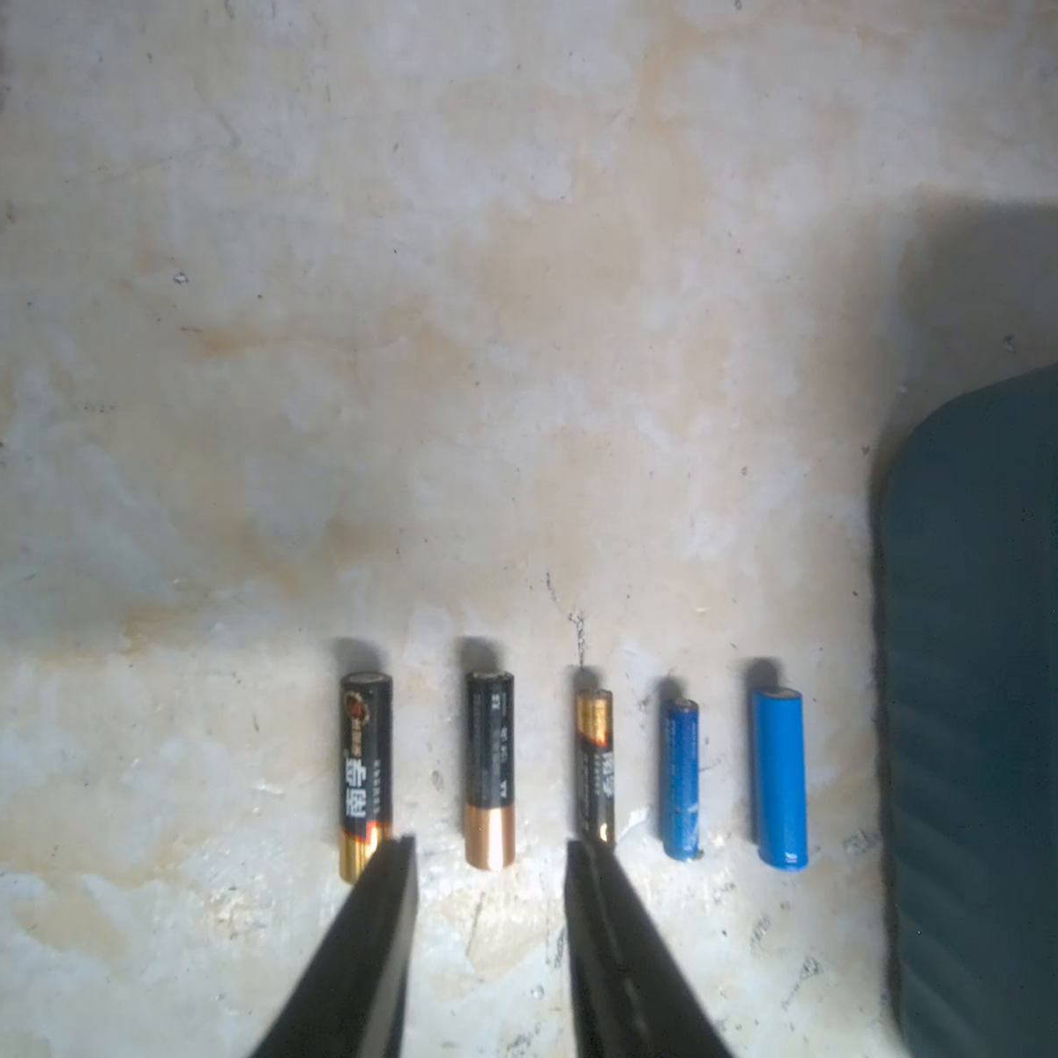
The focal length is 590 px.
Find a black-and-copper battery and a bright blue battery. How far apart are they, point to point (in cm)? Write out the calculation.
Black-and-copper battery: at (488, 784), depth: about 15.7 cm
Bright blue battery: at (777, 707), depth: about 17.5 cm
Difference in the image plane: about 8.6 cm
Depth difference = 17.5 - 15.7 = 1.8 cm
Distance = sqrt(difference in the image plane^2 + depth difference^2) = sqrt(8.6^2 + 1.8^2) = 8.8 cm
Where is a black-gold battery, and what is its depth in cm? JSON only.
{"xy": [365, 689], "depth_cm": 15.1}
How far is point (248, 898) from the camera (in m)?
0.158
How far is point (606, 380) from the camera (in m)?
0.176
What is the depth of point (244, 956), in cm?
15.7
